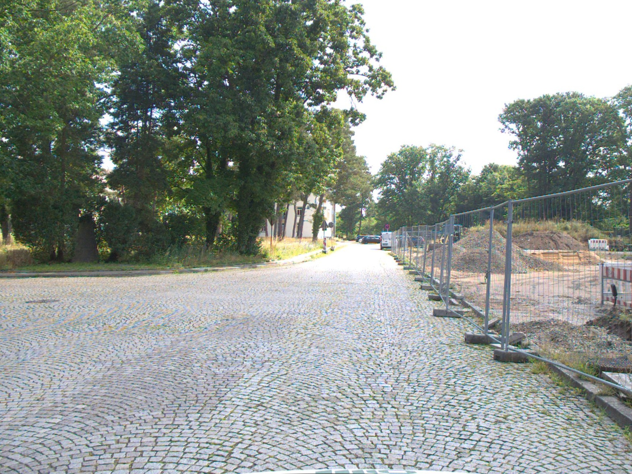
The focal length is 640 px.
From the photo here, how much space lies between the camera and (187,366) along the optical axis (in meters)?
7.28

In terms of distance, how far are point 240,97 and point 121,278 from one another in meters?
11.1

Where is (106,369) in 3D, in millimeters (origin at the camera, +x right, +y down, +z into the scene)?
(-2382, 1436, 7306)

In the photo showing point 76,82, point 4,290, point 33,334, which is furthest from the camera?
point 76,82

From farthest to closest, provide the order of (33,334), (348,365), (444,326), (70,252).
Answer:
(70,252), (444,326), (33,334), (348,365)

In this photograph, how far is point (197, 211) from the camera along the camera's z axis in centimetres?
3920

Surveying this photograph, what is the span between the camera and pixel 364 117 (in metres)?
38.6

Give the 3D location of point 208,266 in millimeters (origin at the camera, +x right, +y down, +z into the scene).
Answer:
(-5354, 1381, 31853)

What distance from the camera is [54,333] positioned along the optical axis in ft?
32.4

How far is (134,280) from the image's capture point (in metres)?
22.4

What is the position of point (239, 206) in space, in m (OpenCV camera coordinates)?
(-4.42, -1.68, 36.78)

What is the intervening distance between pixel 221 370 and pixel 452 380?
2537 mm

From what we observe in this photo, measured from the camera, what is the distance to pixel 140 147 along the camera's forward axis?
35387mm

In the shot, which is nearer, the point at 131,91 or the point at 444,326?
the point at 444,326

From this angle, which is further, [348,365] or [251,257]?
[251,257]

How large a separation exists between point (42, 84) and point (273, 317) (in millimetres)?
18377

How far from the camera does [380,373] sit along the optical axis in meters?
7.11

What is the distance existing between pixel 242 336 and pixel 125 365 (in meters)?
2.45

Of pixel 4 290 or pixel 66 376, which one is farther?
pixel 4 290

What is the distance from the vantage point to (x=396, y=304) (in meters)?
14.6

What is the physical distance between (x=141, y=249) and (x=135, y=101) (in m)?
7.29

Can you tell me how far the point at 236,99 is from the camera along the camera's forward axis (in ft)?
102

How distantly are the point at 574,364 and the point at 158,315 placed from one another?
8.08m
